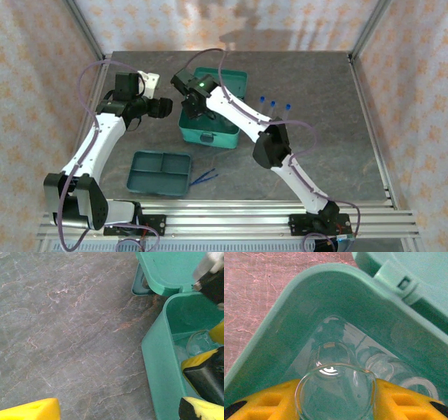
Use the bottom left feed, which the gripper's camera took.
nearer the camera? the open teal case at (156, 364) or the spot at (74, 378)
A: the open teal case at (156, 364)
B: the spot at (74, 378)
A: the open teal case at (156, 364)
nearer the camera? the spot at (123, 362) or the spot at (212, 314)
A: the spot at (123, 362)
B: the spot at (212, 314)
B: the spot at (212, 314)
nearer the camera? the spot at (187, 374) or the spot at (189, 317)
A: the spot at (187, 374)
B: the spot at (189, 317)
A: the spot at (187, 374)
nearer the camera? the spot at (182, 348) or the spot at (156, 397)
A: the spot at (182, 348)
B: the spot at (156, 397)
B: the spot at (156, 397)
